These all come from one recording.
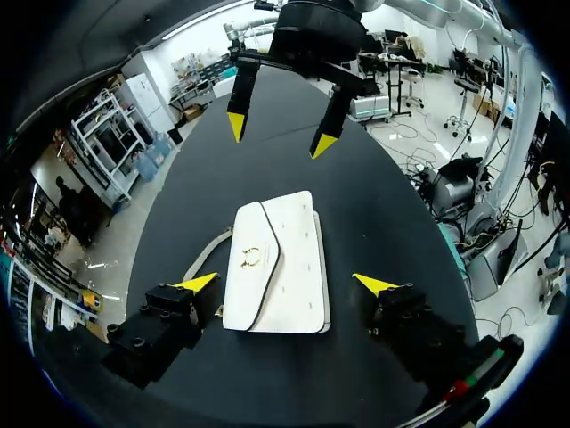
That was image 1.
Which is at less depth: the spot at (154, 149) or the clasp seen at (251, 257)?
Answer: clasp seen at (251, 257)
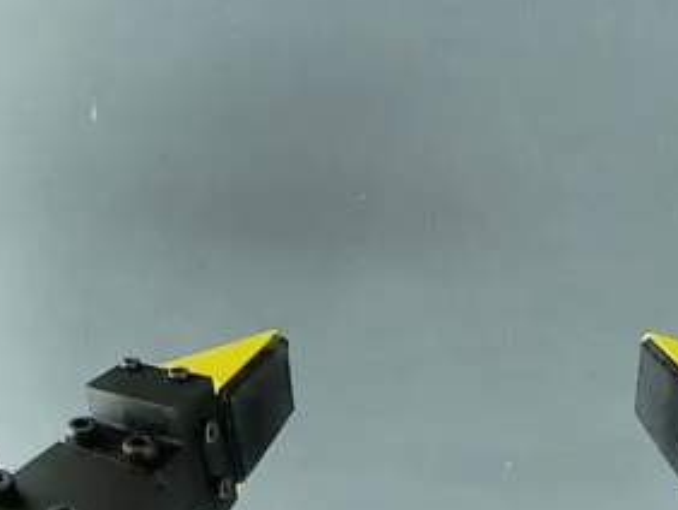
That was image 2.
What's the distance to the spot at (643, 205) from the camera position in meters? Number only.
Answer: 0.279
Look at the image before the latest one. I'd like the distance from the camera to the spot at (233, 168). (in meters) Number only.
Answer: 0.501
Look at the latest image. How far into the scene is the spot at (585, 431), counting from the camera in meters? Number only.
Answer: 0.319
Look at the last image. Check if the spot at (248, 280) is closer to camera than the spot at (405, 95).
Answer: no
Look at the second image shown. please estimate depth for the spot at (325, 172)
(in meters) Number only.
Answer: 0.326
